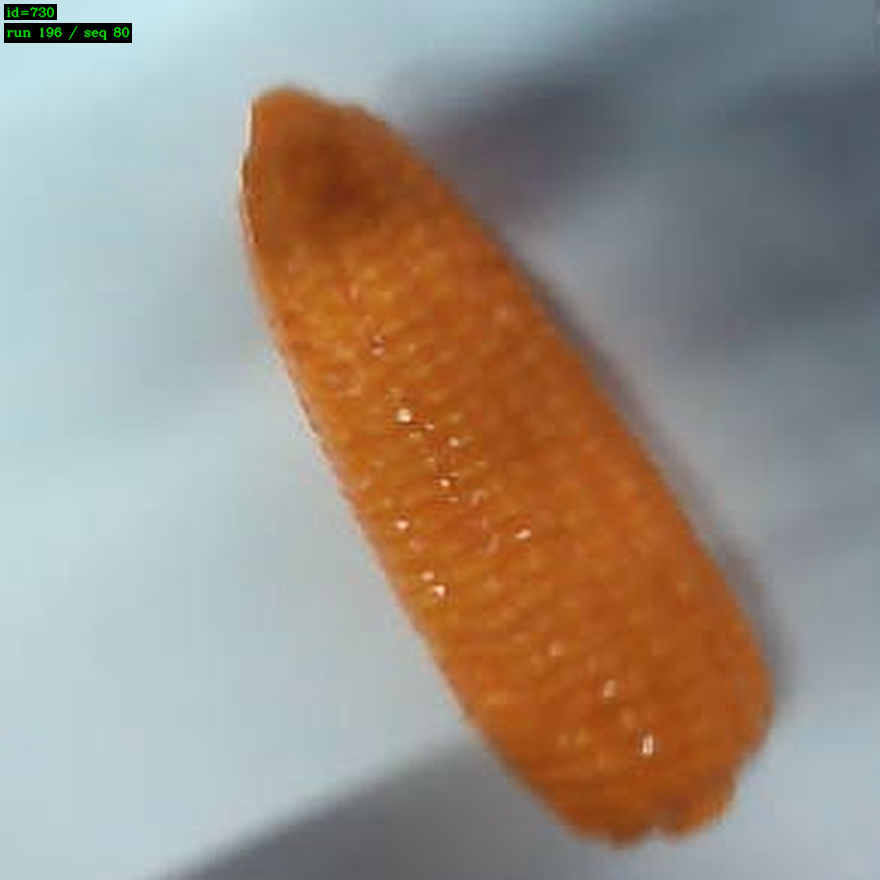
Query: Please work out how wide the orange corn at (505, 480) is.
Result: I'd put it at 4.5 centimetres.
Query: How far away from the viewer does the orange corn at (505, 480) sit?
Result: Estimated at 21.4 centimetres.
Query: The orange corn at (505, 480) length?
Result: Probably 14.1 centimetres.
